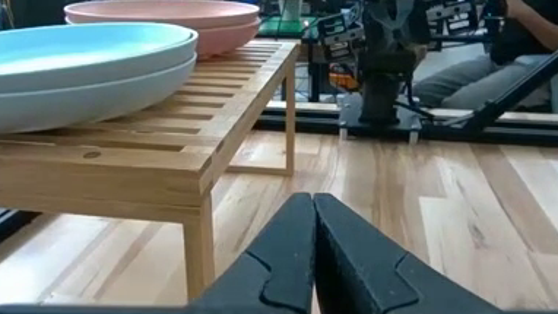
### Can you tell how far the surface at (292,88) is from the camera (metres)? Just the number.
0.589

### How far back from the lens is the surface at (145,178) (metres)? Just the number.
0.214

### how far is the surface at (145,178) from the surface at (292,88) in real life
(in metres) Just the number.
0.395

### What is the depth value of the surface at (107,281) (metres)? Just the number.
0.411

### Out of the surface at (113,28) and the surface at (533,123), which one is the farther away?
surface at (533,123)

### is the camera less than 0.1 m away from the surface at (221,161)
No.

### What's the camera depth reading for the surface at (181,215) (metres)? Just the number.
0.221

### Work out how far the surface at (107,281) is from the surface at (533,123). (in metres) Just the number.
0.666

